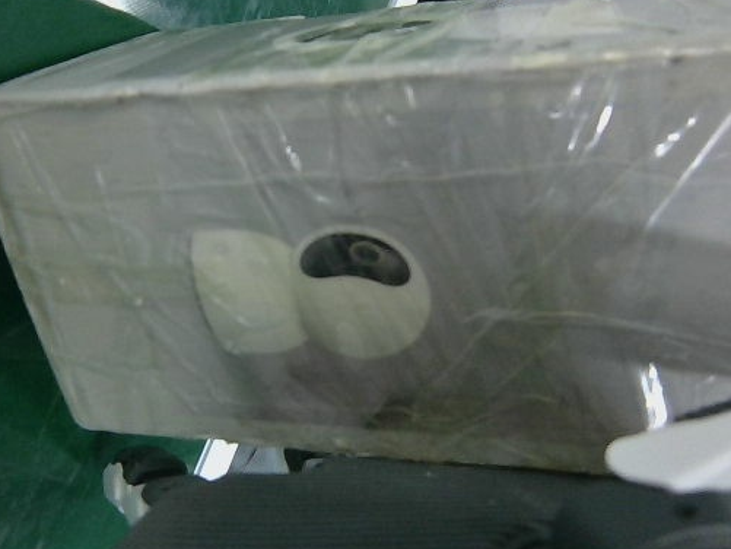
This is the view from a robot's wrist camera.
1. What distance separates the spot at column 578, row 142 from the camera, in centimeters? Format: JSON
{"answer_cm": 14.9}
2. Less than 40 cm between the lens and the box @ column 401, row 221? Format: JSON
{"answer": true}
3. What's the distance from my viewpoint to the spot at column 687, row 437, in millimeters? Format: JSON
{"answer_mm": 123}
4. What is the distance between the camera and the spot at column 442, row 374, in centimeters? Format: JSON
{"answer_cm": 19.0}
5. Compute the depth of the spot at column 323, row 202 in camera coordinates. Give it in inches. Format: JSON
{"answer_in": 6.6}
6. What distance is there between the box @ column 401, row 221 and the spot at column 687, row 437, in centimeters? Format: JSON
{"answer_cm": 7.9}
